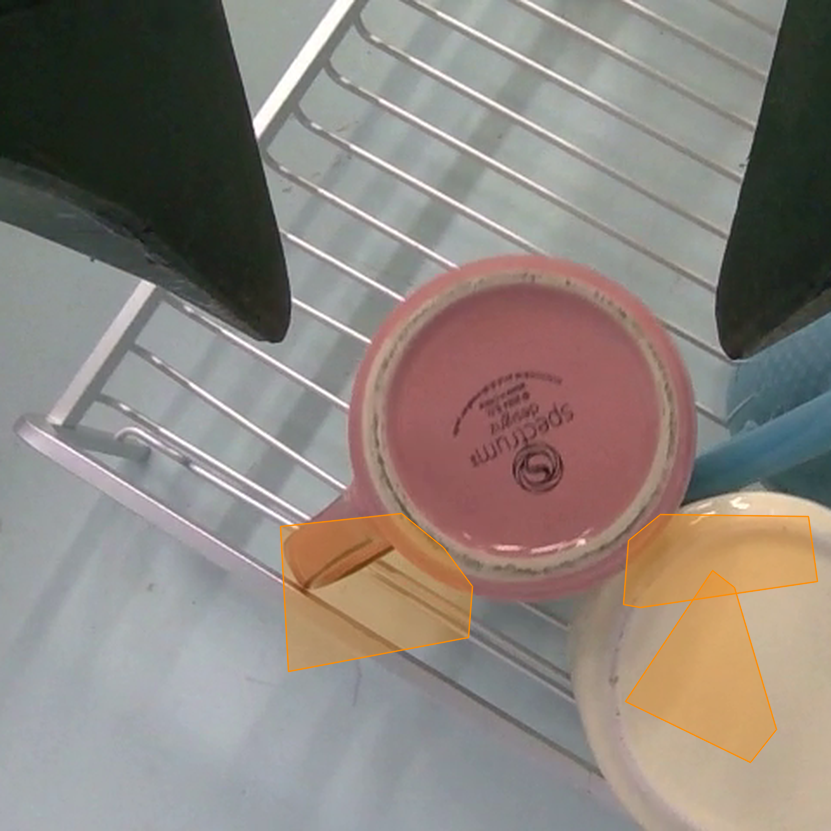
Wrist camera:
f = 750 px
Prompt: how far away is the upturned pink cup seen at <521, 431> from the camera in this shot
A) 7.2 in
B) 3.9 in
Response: A)

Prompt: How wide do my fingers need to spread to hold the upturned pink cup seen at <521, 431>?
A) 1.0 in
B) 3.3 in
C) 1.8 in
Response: B)

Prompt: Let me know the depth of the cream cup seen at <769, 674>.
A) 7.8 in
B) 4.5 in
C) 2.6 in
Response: A)

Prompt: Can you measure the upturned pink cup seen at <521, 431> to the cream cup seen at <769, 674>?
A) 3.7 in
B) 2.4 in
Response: A)

